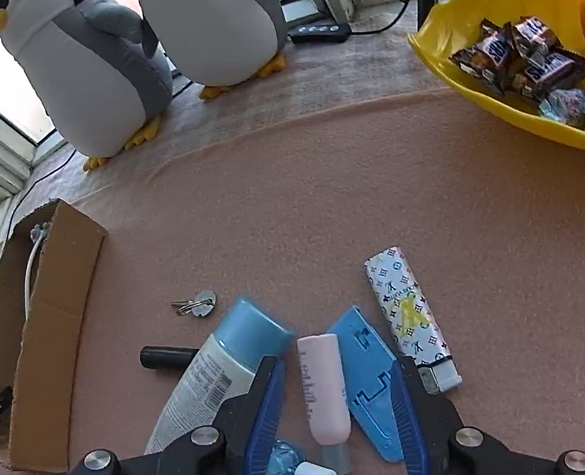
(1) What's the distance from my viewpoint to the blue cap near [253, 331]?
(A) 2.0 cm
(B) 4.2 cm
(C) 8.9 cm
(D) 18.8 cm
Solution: D
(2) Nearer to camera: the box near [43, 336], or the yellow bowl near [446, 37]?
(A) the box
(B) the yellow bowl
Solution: B
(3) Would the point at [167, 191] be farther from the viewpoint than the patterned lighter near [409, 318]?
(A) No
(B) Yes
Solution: B
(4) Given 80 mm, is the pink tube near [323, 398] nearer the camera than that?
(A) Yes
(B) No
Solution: B
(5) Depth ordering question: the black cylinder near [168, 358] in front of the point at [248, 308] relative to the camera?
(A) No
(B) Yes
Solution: A
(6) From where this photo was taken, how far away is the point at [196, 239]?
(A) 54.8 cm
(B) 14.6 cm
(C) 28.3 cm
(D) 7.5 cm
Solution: C
